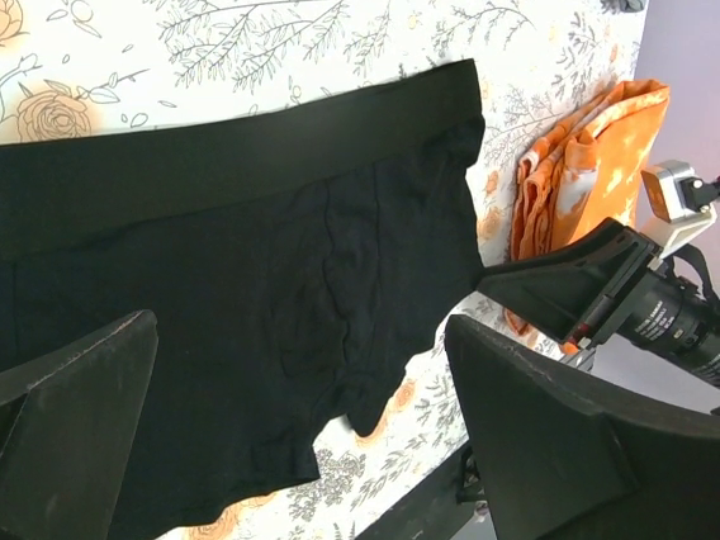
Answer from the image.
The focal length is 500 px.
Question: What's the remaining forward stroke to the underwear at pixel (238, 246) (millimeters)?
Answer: 83

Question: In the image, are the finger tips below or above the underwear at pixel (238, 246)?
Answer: below

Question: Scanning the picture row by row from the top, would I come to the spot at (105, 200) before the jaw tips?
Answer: yes

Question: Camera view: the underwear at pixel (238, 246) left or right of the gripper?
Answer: left

